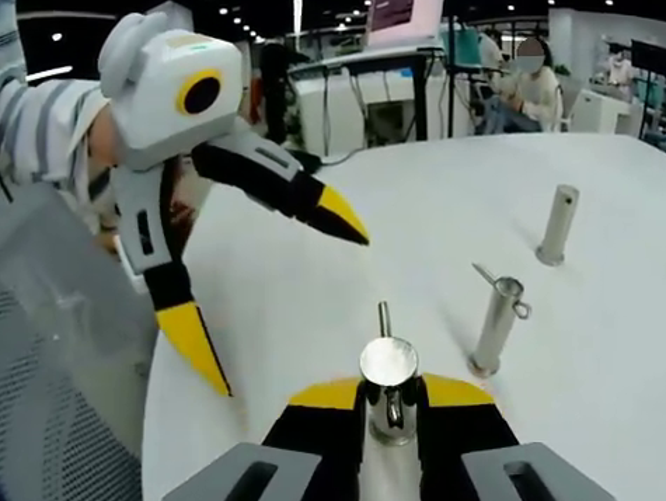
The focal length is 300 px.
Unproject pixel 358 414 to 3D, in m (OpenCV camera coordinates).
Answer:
(0.006, 0.049, 0.080)

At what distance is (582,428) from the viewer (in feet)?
0.299

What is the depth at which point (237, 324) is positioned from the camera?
203 mm

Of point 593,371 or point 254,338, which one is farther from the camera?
point 254,338

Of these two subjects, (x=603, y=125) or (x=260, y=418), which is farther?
(x=603, y=125)

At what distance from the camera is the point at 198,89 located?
0.395 ft

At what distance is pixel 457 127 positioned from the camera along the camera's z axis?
1.873m

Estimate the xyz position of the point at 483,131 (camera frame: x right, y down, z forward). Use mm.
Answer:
(1053, -870, 1820)

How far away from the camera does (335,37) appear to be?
4.429 metres

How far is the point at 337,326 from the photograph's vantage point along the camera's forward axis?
0.189m

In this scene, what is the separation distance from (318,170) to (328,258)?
22.0 centimetres

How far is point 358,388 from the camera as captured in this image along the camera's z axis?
96 mm

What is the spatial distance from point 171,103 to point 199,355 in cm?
11.7

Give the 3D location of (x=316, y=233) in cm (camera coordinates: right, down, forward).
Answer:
(-1.6, -1.6, 28.6)

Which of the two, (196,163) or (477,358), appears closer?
(477,358)

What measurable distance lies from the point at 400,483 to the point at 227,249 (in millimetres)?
253

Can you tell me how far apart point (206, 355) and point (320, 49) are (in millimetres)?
5763

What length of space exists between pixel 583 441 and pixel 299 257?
247 millimetres

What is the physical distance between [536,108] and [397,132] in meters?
1.154

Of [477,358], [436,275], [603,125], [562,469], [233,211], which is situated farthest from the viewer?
[603,125]

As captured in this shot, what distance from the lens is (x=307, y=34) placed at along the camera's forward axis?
14.406 ft

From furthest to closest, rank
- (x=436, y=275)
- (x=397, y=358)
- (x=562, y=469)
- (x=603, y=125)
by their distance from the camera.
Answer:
(x=603, y=125), (x=436, y=275), (x=397, y=358), (x=562, y=469)

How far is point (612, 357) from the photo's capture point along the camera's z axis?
114 mm
